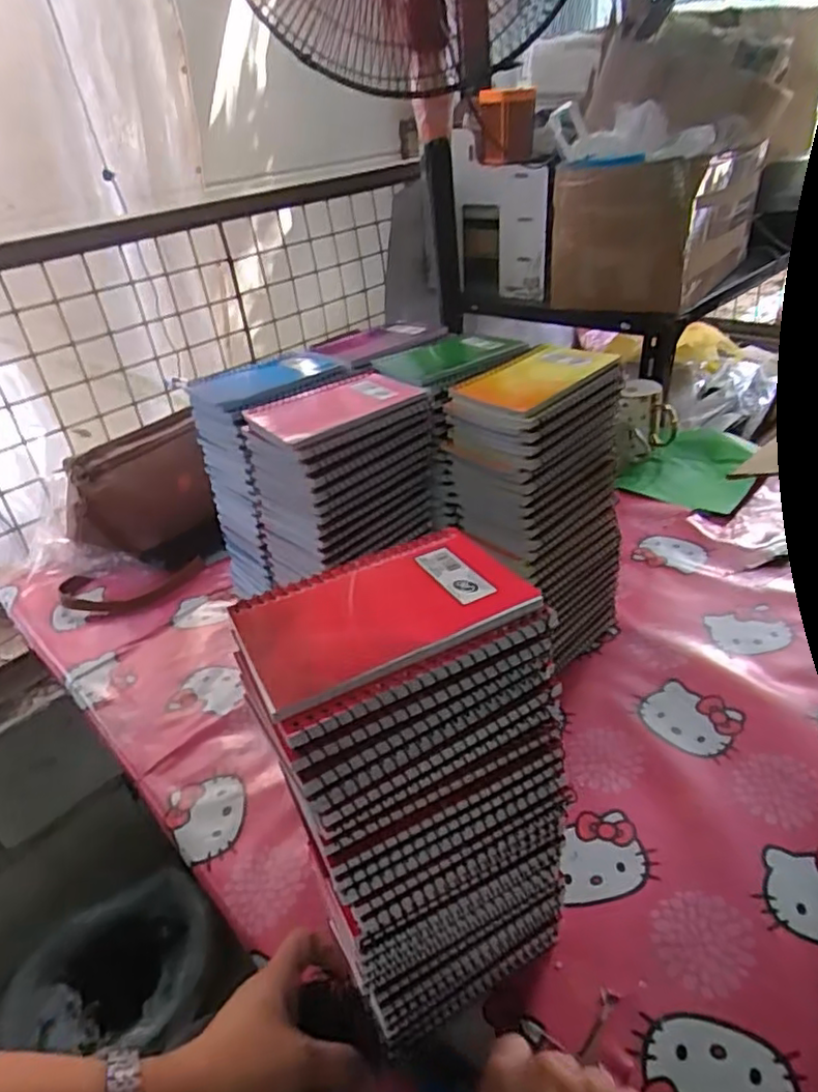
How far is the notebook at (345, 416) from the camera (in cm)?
55.5
